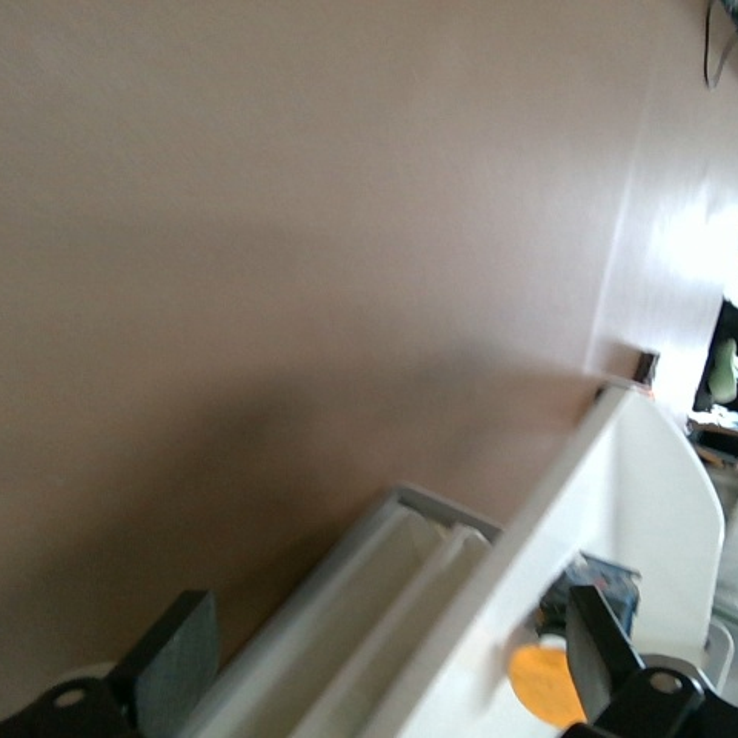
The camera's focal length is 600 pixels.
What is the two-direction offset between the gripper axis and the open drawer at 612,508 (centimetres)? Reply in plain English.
Move the gripper 13.3 cm right and 4.9 cm down.
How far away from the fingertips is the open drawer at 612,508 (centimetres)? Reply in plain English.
That's about 27.7 cm.
